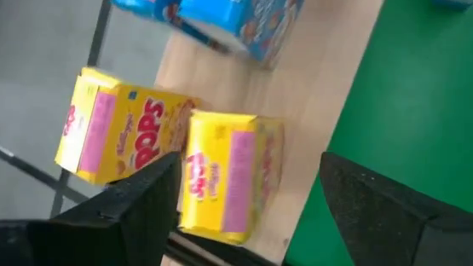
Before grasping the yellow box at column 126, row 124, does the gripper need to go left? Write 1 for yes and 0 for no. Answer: 1
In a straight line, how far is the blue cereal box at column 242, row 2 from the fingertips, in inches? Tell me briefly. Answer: I estimate 3.6 inches.
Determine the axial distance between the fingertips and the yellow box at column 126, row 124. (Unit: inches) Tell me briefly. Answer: 3.4 inches or so.
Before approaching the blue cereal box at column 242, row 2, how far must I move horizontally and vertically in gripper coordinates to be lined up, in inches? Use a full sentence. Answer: Move the gripper 0.1 inches to the left and 2.4 inches up.
